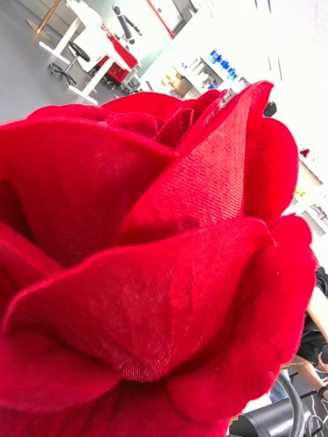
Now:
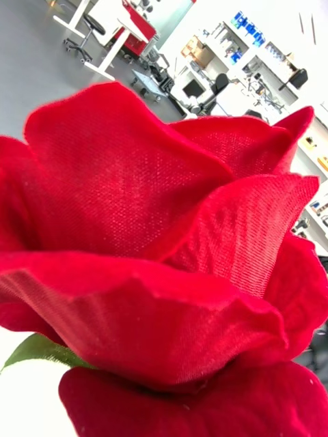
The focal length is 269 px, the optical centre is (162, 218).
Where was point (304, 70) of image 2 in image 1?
[273, 103]
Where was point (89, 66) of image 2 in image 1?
[73, 90]
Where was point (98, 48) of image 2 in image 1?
[81, 74]
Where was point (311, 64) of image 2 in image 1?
[279, 98]
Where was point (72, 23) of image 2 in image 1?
[57, 50]
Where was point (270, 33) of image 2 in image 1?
[242, 68]
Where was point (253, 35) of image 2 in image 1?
[227, 70]
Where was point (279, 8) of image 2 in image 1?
[250, 49]
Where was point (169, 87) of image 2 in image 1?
hidden
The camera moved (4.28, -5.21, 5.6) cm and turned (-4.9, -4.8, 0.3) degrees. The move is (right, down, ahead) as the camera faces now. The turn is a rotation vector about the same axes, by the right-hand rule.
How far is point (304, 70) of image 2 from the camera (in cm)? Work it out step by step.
Same point in image 1: (273, 103)
Lens distortion: small
Corrected for the turn = (273, 103) rotated by (4.9, 4.8, -0.3) degrees = (305, 69)
Shift in x = 305 − 304 = 1 px, too small to triangulate
Depth by eye ≈ 471.1 cm
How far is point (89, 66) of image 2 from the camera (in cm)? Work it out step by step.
Same point in image 1: (73, 90)
Lens distortion: small
Corrected for the turn = (73, 90) rotated by (4.9, 4.8, -0.3) degrees = (93, 65)
Shift in x = 93 − 89 = 4 px, too small to triangulate
Depth by eye ≈ 385.8 cm
